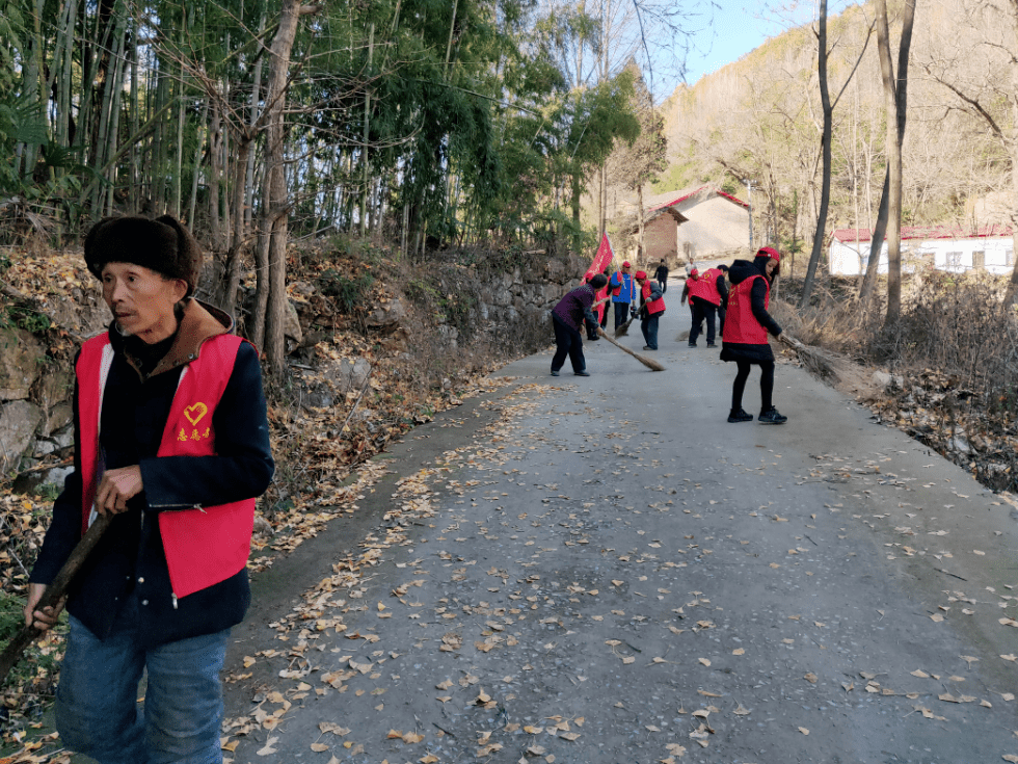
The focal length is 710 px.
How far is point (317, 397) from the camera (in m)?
8.000
